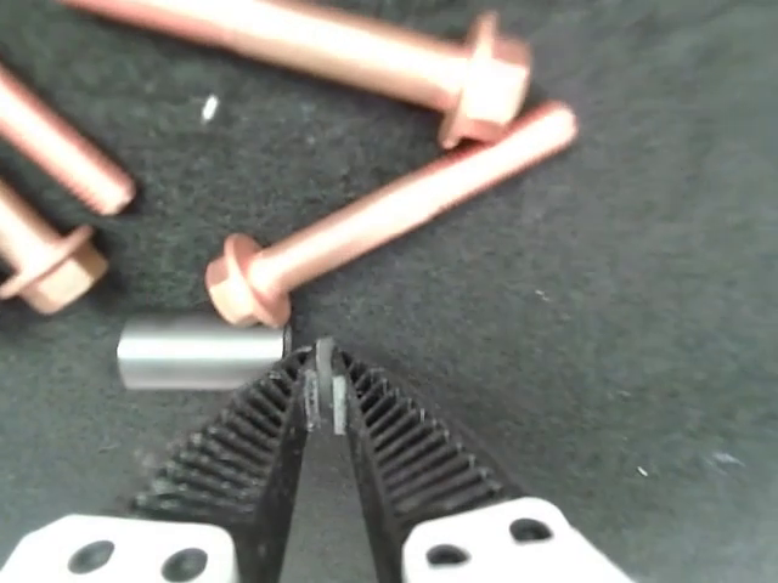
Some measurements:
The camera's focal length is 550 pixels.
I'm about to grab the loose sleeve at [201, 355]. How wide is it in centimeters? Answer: About 1.8 cm across.
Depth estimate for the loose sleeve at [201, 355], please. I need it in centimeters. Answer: I'd estimate 12.1 cm.
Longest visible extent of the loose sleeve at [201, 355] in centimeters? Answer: It comes to about 3.6 cm.
